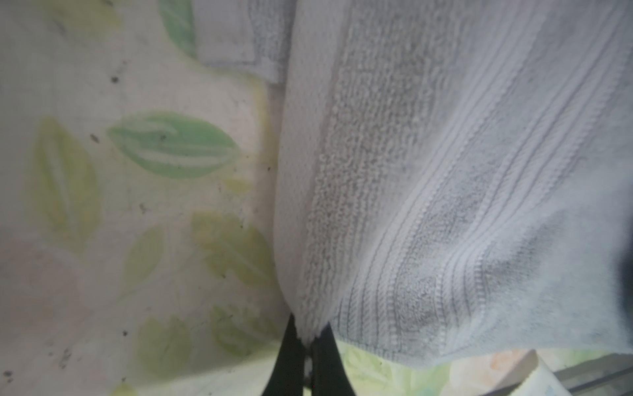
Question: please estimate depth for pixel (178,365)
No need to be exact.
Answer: 4 inches

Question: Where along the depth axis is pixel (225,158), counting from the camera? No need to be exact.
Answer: 3 inches

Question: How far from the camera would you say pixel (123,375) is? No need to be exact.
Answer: 3 inches

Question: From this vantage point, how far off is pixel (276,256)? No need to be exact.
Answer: 3 inches

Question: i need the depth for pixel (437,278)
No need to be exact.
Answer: 4 inches

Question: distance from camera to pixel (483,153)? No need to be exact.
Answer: 3 inches

